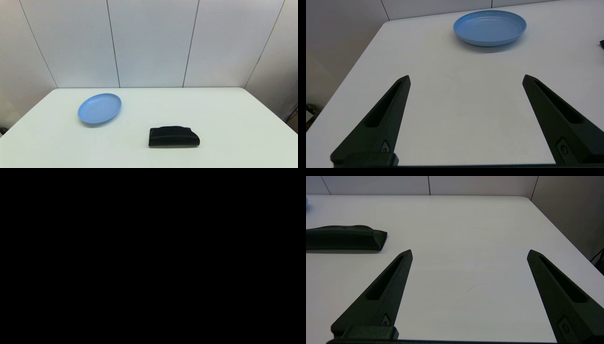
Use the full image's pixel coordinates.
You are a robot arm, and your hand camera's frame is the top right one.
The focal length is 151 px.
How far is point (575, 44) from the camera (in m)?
0.36
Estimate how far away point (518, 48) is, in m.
0.37
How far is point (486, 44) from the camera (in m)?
0.37
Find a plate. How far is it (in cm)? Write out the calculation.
Location: (490, 27)
Edges: (453, 28), (526, 28)
Size in the image = 526 − 453 = 73 px
Actual size ≈ 19.7 cm
Depth = focal length × actual size ÷ size in the image = 151 × 19.7 ÷ 73 = 40.7 cm
